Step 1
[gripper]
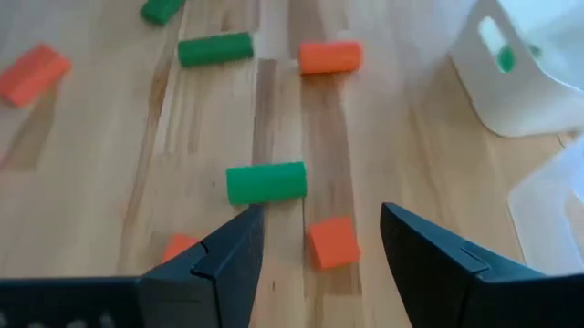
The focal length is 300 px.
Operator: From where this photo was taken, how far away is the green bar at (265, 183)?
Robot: about 9.0 in
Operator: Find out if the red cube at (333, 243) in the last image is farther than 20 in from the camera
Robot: no
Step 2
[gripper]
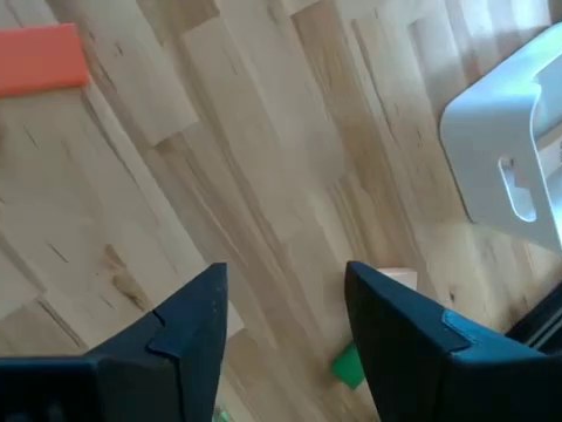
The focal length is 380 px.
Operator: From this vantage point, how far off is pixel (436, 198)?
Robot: about 13.6 in
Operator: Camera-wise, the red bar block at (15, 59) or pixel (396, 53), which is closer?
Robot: the red bar block at (15, 59)
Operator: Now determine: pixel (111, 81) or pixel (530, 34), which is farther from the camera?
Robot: pixel (530, 34)
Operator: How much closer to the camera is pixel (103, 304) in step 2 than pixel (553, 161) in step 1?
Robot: 2.1 in
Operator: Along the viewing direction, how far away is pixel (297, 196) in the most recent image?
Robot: about 11.1 in
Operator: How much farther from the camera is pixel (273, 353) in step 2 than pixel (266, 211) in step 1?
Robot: 2.0 in
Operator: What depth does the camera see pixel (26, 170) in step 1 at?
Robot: about 9.7 in
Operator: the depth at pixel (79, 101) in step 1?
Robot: about 11.0 in
